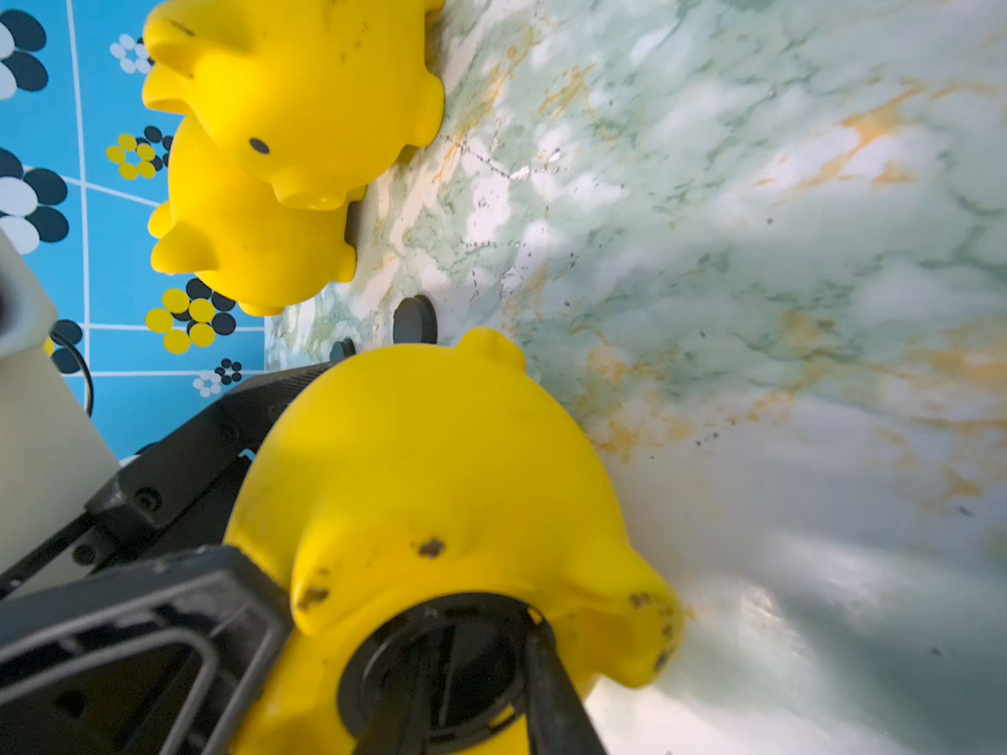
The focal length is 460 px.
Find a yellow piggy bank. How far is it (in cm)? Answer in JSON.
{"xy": [304, 81], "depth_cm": 17.1}
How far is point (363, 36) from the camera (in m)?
0.174
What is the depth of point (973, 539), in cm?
7.8
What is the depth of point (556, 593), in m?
0.081
